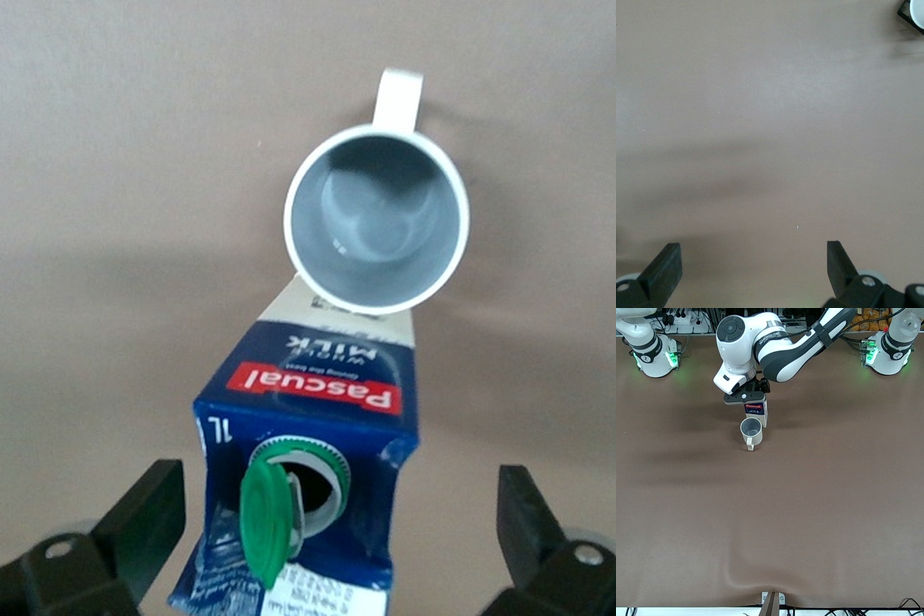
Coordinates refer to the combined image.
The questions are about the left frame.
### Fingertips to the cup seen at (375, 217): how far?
Around 7.7 inches.

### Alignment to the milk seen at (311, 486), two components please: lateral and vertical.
0.3 inches left, then 0.3 inches up.

